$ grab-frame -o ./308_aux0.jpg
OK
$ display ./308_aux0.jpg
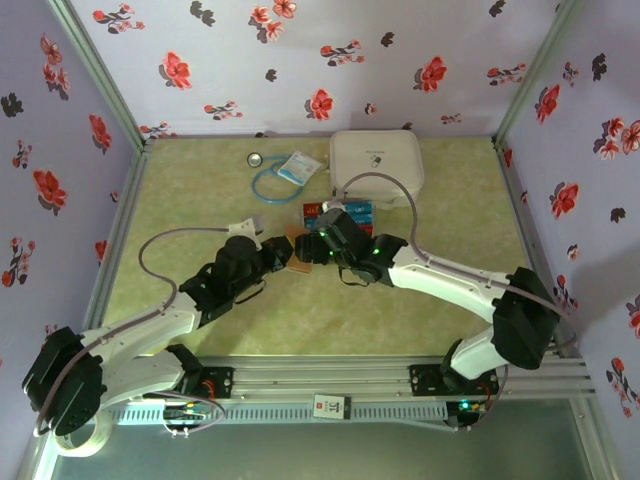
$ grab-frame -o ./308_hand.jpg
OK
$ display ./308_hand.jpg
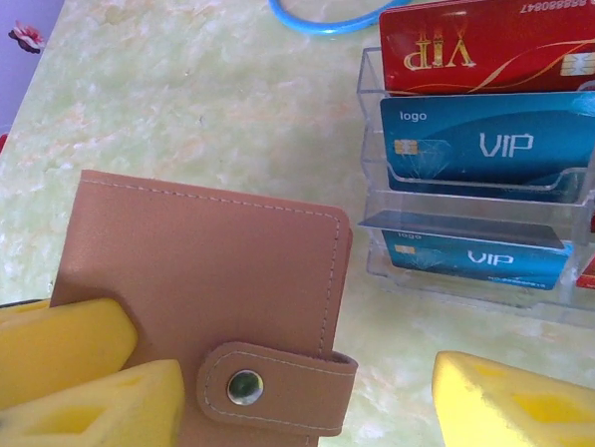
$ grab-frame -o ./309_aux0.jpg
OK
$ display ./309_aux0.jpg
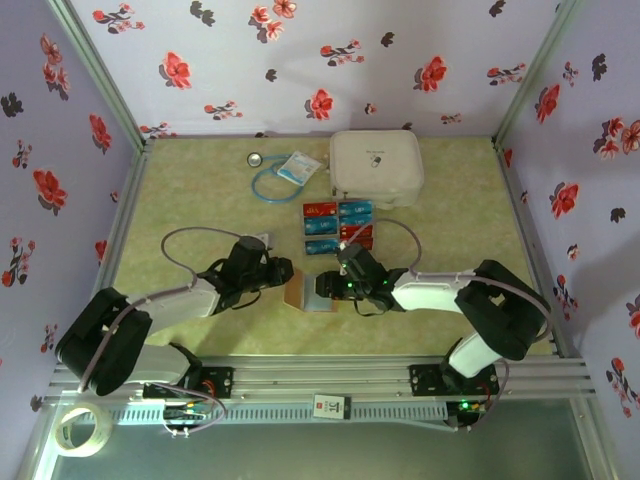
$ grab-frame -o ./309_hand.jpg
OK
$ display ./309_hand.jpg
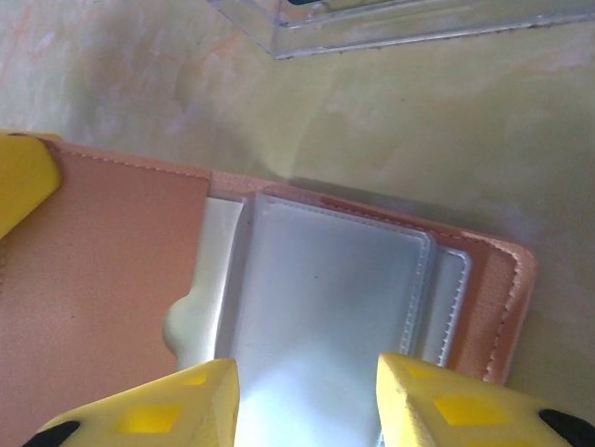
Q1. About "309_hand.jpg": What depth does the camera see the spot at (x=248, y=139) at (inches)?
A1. about 5.6 inches

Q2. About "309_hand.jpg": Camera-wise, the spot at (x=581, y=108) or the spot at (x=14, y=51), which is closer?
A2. the spot at (x=581, y=108)

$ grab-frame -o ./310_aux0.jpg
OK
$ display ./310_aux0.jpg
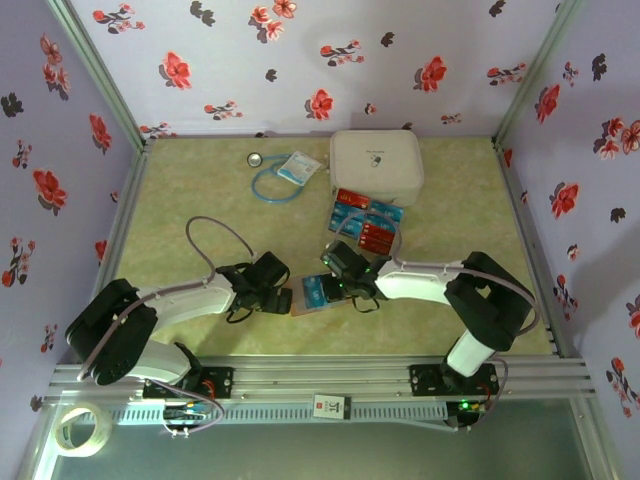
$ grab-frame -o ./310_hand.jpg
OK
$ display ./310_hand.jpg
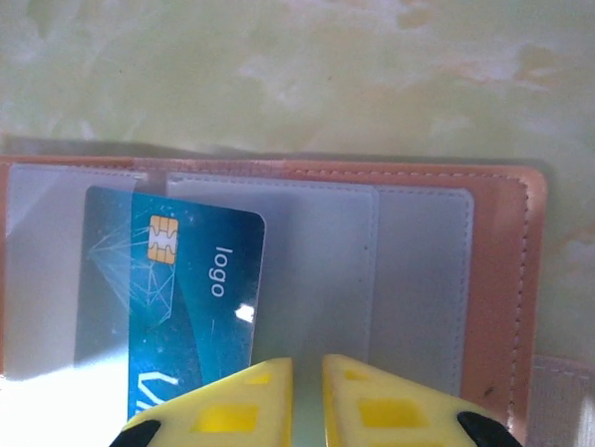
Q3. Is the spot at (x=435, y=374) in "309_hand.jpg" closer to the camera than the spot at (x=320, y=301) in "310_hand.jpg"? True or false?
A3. true

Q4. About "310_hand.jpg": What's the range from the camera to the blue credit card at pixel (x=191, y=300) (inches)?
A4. about 4.0 inches

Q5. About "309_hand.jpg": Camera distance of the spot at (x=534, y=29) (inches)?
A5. about 3.5 inches

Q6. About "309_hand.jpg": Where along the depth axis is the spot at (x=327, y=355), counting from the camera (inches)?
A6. about 4.4 inches

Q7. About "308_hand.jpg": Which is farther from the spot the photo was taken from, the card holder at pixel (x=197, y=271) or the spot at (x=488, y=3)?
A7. the spot at (x=488, y=3)

